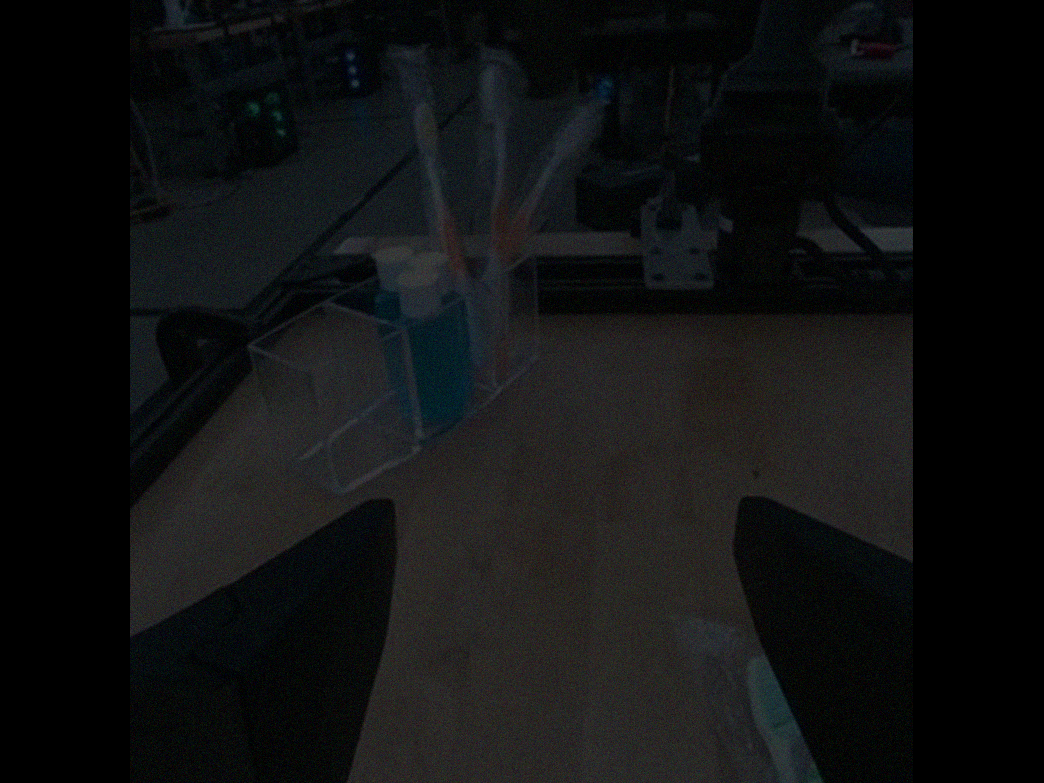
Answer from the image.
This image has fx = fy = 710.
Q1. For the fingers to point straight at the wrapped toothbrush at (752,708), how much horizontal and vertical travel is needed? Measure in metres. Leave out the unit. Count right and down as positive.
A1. [0.083, 0.137]

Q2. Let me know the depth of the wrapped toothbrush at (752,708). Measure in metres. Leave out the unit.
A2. 0.255

